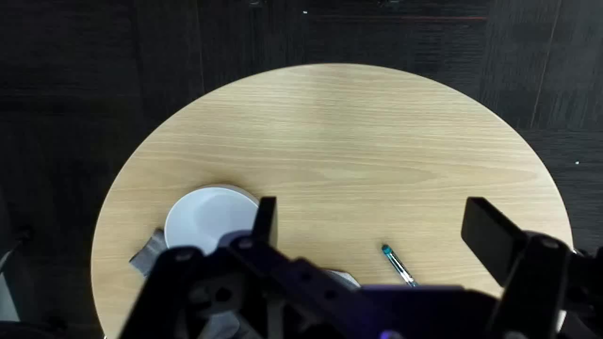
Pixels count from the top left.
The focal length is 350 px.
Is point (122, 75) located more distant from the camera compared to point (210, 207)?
yep
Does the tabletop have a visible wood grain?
Yes, fine wood grain lines run across the tabletop.
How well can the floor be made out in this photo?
The floor is very dark, so little detail shows in it.
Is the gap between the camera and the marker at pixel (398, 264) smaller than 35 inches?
yep
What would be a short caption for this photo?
Robot gripper over a round wooden table
